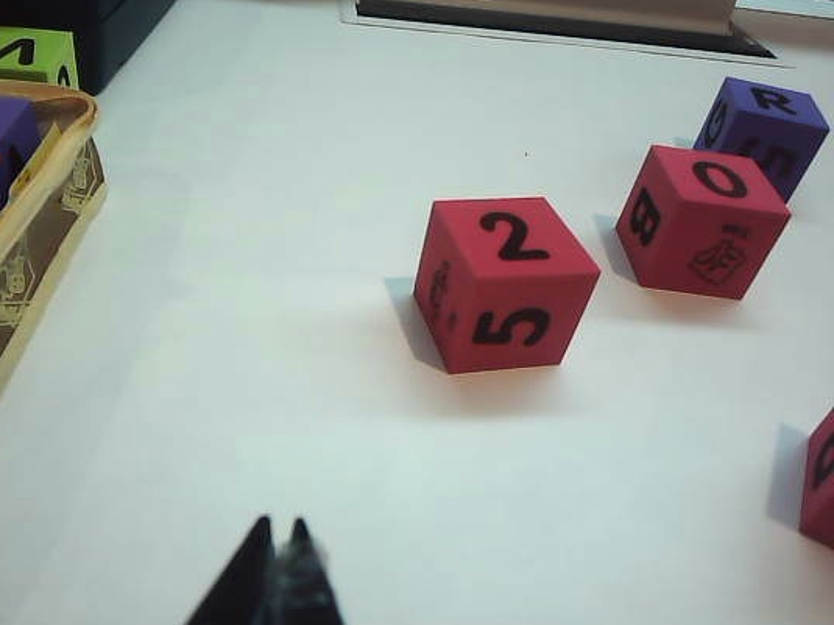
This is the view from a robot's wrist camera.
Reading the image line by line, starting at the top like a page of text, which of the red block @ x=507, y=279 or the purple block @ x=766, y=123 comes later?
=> The red block.
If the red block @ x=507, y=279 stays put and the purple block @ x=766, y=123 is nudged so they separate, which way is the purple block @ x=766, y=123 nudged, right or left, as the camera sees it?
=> Right.
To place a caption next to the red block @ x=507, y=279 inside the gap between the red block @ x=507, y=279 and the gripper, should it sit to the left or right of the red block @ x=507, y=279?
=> Left.
